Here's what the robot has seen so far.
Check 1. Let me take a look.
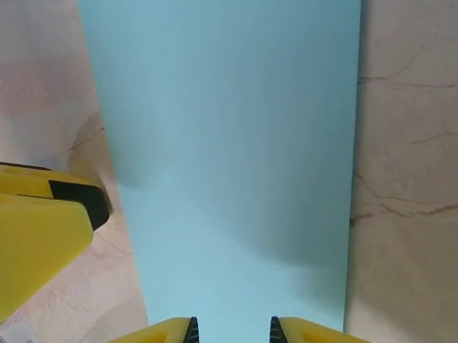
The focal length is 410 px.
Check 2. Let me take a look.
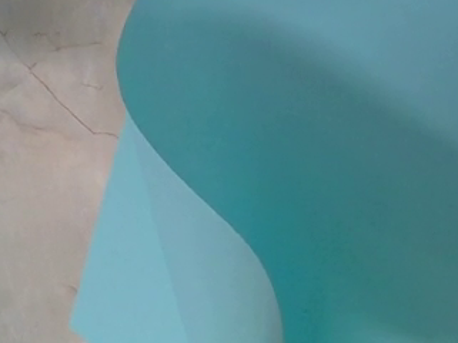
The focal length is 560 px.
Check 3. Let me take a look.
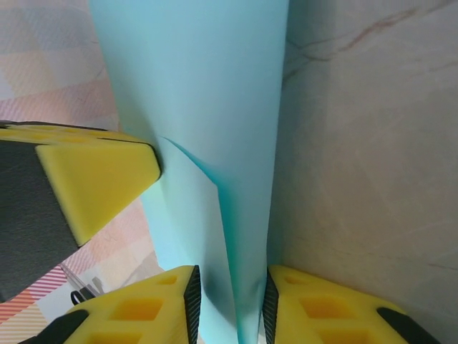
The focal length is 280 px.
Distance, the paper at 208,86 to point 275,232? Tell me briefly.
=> About 4.8 cm apart.
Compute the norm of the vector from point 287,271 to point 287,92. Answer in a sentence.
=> I'd say 5.0 cm.
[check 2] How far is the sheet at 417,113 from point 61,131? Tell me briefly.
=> Looks like 10.1 cm.
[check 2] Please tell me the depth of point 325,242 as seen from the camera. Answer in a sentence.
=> I'd estimate 11.7 cm.
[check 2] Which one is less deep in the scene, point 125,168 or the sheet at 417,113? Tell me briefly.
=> The sheet at 417,113, it seems.
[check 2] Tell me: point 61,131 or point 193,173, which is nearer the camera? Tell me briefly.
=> Point 193,173, I think.
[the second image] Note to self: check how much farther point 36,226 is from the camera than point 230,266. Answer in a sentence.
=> Point 36,226 sits 4.3 cm further back.
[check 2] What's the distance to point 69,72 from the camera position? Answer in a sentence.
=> Its depth is about 15.7 cm.
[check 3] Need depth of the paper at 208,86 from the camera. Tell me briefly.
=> 7.7 cm, roughly.
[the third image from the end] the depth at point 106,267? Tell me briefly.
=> Roughly 19.3 cm from the viewpoint.
